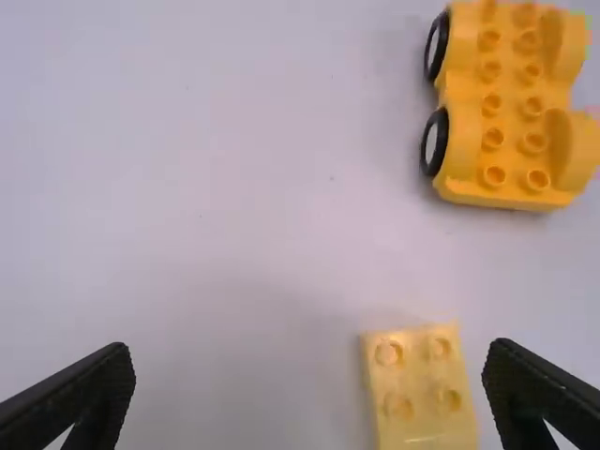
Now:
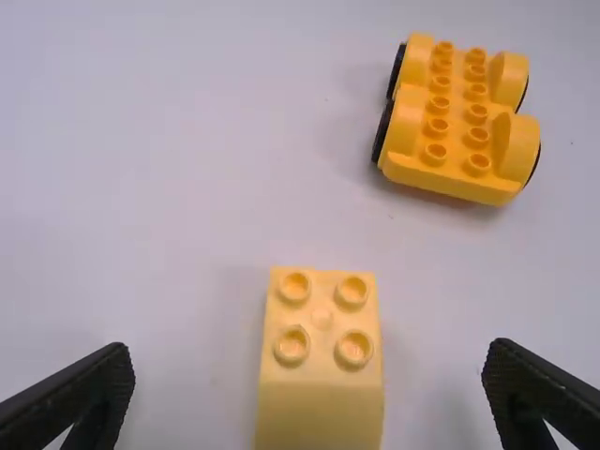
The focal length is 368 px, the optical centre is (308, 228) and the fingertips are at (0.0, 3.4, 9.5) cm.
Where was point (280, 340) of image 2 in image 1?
[388, 403]
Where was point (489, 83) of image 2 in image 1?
[544, 59]
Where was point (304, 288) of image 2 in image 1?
[396, 351]
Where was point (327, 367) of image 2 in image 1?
[431, 423]
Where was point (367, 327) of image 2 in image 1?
[456, 382]
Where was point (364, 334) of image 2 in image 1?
[456, 392]
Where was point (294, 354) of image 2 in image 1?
[403, 416]
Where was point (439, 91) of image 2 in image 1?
[490, 83]
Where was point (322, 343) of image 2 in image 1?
[423, 402]
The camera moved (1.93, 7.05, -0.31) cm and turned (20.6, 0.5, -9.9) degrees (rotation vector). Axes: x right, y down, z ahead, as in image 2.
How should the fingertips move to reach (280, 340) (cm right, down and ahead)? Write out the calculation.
Match in image 1: (388, 403)
Lens distortion: small
Corrected for the turn = (388, 403) rotated by (-20.6, -0.5, 9.9) degrees = (354, 625)
Parallax in y = 625 - 340 = 285 px
Pixels from centre = 625 - 228 = 397 px
Depth = (focal length × move down - pixels from centre × move ahead) / parallax = (368 × 7.05 - 397 × (-0.31)) / 285 = (2594.4 - (-123.07)) / 285 = 2717.47 / 285 = 9.5 cm
Right of the camera = (x - centre x) × depth / focal length = (280 - 308) × 9.5 / 368 = -0.7 cm
Down from the camera = (y - centre y) × depth / focal length = (340 - 228) × 9.5 / 368 = 2.9 cm
From the fingertips = (right, down, depth) - fingertips = (-0.7, 2.9, 9.5) - (0.0, 3.4, 9.5) = (-0.7, -0.5, 0.0) cm
Would the fingertips close on that exact spot? yes
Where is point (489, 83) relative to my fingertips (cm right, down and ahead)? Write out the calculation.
Match in image 1: (544, 59)
Lens distortion: small
Corrected for the turn = (544, 59) rotated by (-20.6, -0.5, 9.9) degrees = (535, 240)
Parallax in y = 240 - 83 = 157 px
Pixels from centre = 240 - 228 = 12 px
Depth = (focal length × move down - pixels from centre × move ahead) / parallax = (368 × 7.05 - 12 × (-0.31)) / 157 = (2594.4 - (-3.72)) / 157 = 2598.12 / 157 = 16.5 cm
Right of the camera ≈ 8.3 cm
Down from the camera ≈ -6.6 cm
From the fingertips = (right, down, depth) - fingertips = (8.3, -6.6, 16.5) - (0.0, 3.4, 9.5) = (8.3, -10.0, 7.0) cm
Would the fingertips close on that exact spot? no
